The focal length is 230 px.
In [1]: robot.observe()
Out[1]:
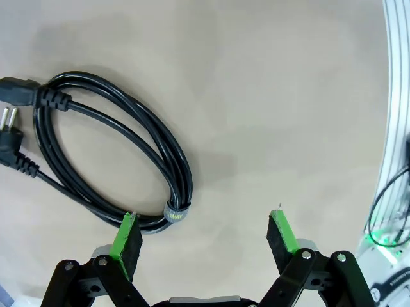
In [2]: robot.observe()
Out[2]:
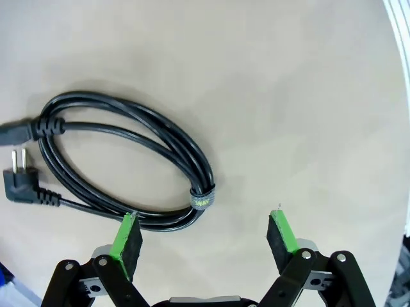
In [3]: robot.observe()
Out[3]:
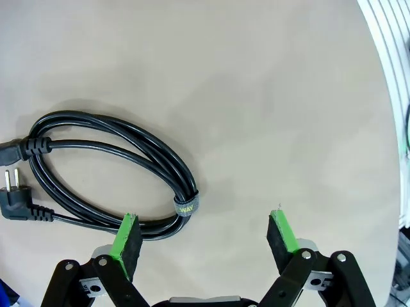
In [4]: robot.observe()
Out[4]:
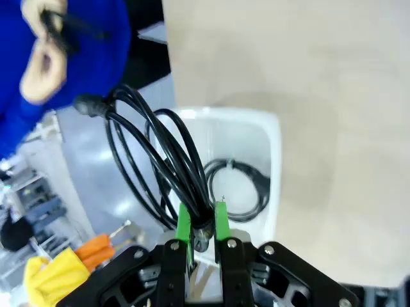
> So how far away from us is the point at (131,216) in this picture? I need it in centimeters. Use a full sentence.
In camera coordinates, the point at (131,216) has a depth of 252.2 cm.
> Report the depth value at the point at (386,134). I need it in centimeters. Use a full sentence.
The image puts the point at (386,134) at a depth of 30.5 cm.
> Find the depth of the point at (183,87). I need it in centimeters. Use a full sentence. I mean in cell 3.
The camera is separated from the point at (183,87) by 15.9 cm.
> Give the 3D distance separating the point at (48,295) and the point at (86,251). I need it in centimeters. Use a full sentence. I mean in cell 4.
In the real scene, the point at (48,295) and the point at (86,251) are separated by 69.6 cm, point to point.
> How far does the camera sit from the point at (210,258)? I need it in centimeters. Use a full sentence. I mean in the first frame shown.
Along the camera's viewing axis, the point at (210,258) is 22.7 cm out.
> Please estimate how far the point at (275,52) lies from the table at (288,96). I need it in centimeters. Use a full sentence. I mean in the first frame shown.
The point at (275,52) and the table at (288,96) are 3.6 cm apart.
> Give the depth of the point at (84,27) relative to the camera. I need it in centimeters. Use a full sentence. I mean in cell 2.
The image puts the point at (84,27) at a depth of 13.2 cm.
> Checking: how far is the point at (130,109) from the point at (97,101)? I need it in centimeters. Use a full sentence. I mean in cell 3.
Taking depth into account, the point at (130,109) and the point at (97,101) are 2.7 cm apart.
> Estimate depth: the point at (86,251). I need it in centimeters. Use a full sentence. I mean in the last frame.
The point at (86,251) is at a depth of 221.6 cm.
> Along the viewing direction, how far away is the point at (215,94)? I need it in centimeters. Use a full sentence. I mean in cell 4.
Seen from the camera, the point at (215,94) lies at a depth of 43.8 cm.
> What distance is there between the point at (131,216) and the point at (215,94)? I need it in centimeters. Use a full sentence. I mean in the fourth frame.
As the crow flies, the point at (131,216) to the point at (215,94) is 239.0 cm.
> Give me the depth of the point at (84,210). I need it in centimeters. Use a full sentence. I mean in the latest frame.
The point at (84,210) lies at roughly 324.5 cm from the camera.
